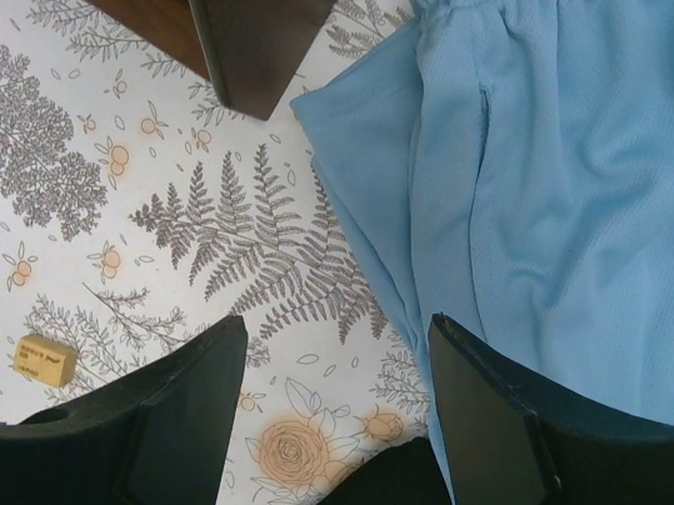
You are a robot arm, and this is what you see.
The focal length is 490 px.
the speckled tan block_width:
0.023 m
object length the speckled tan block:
0.035 m
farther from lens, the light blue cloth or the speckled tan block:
the speckled tan block
